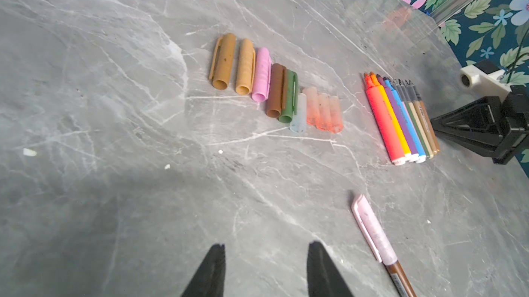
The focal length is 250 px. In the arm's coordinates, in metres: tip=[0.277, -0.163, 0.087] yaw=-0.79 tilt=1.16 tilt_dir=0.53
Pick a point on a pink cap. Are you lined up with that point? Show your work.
Pink cap: at (261, 79)
Where the gripper would land if it went straight down: (199, 278)
Offset right in the image ≈ 0.028 m
Offset up in the image ≈ 0.147 m
Image right, in the arm's axes = (cos(yaw), sin(yaw)) = (cos(-0.79), sin(-0.79)) = (0.704, -0.710)
Image up, in the arm's axes = (-sin(yaw), cos(yaw)) = (0.710, 0.704)
Move = offset right × image right + offset up × image up = 0.028 × (0.704, -0.710) + 0.147 × (0.710, 0.704) = (0.124, 0.084) m
Goal = tip + move = (0.277, -0.163) + (0.124, 0.084) = (0.401, -0.079) m
Distance to move = √(0.124² + 0.084²) = 0.150 m
Lined up (within 0.02 m)? 0.150 ≥ 0.02, so no
